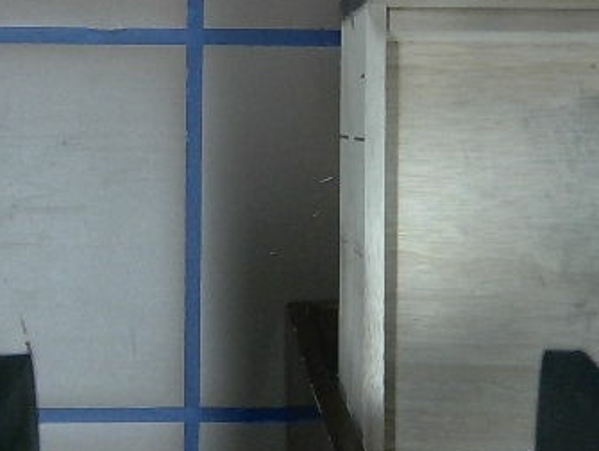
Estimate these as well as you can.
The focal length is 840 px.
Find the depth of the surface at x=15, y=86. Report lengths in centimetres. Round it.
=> 48 centimetres
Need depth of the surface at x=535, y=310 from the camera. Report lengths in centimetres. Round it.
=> 41 centimetres
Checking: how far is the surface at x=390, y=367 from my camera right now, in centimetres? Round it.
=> 41 centimetres
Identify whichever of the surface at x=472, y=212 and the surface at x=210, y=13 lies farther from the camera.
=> The surface at x=210, y=13
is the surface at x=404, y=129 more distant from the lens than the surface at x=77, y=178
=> No
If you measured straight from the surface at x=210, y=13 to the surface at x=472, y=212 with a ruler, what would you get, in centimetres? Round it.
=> 20 centimetres
